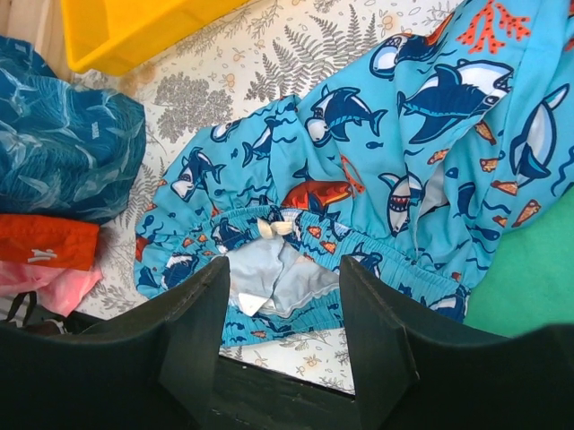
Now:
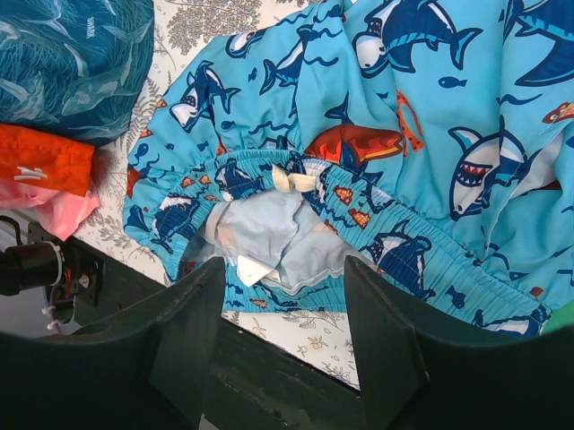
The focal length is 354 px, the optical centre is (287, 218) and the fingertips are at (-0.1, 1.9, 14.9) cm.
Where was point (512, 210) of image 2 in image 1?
[428, 223]
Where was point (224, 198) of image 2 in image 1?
[220, 251]
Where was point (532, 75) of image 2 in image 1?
[417, 137]
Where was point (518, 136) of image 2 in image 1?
[416, 174]
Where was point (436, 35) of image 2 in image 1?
[359, 116]
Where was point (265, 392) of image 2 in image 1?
[273, 419]
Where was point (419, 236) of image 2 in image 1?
[373, 252]
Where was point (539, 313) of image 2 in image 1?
[461, 291]
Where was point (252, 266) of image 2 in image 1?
[251, 299]
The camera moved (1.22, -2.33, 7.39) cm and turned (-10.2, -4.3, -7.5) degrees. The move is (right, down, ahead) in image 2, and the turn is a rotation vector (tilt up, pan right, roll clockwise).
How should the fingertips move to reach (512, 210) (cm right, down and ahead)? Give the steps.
Match in image 1: (428, 223)
Lens distortion: small
With the camera's turn undone = (428, 223) rotated by (10.2, 4.3, 7.5) degrees = (463, 180)
Shift in x = 463 − 512 = -49 px
Pixels from centre = 463 − 287 = 176 px
Depth = (focal length × move right − pixels from centre × move ahead) ÷ shift = (354 × 1.22 − 176 × 7.39) ÷ (-49) = (431.88 − 1300.64) ÷ (-49) = -868.76 ÷ (-49) = 17.7 cm
Right of the camera ≈ 11.4 cm
Down from the camera ≈ -0.4 cm
From the fingertips = (right, down, depth) − fingertips = (11.4, -0.4, 17.7) − (-0.1, 1.9, 14.9) = (11.5, -2.3, 2.8) cm
Between the fingers? no
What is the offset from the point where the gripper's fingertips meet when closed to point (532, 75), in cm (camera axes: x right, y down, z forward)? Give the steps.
Match in image 1: (417, 137)
Lens distortion: small
With the camera's turn undone = (417, 137) rotated by (10.2, 4.3, 7.5) degrees = (471, 85)
Shift in x = 471 − 532 = -61 px
Pixels from centre = 471 − 287 = 184 px
Depth = (focal length × move right − pixels from centre × move ahead) ÷ shift = (354 × 1.22 − 184 × 7.39) ÷ (-61) = (431.88 − 1359.76) ÷ (-61) = -927.88 ÷ (-61) = 15.2 cm
Right of the camera ≈ 10.7 cm
Down from the camera ≈ -6.3 cm
From the fingertips = (right, down, depth) − fingertips = (10.7, -6.3, 15.2) − (-0.1, 1.9, 14.9) = (10.8, -8.2, 0.3) cm
Between the fingers? no
